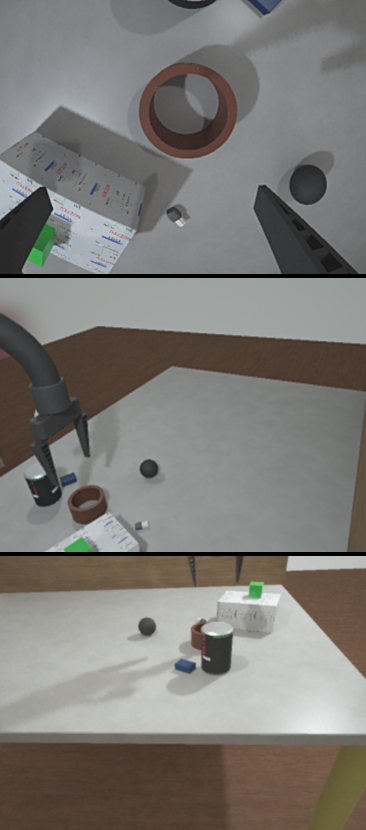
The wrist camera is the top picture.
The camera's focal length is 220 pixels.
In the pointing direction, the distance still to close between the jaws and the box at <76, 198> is 90 millimetres.
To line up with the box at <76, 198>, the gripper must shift left.
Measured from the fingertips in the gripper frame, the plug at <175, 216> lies 20 millimetres to the right, 141 millimetres down and 151 millimetres forward.
